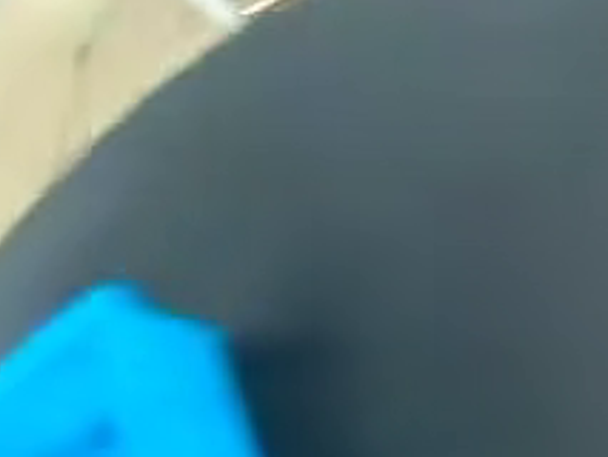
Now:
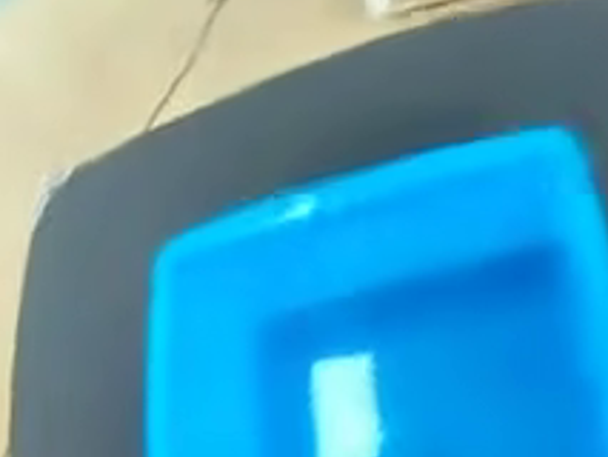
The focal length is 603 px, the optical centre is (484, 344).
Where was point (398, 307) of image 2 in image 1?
[113, 440]
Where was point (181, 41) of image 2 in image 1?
[55, 111]
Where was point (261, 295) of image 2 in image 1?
out of view
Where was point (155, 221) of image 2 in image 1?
out of view
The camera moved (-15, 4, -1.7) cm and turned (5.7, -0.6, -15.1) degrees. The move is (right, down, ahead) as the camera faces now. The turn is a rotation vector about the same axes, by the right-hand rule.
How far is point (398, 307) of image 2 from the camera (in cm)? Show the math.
In image 1: (113, 440)
Lens distortion: too large to triangulate
Depth by eye ~ 26.7 cm
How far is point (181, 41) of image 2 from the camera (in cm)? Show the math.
In image 1: (55, 111)
Lens distortion: too large to triangulate
Depth by eye ~ 143.9 cm
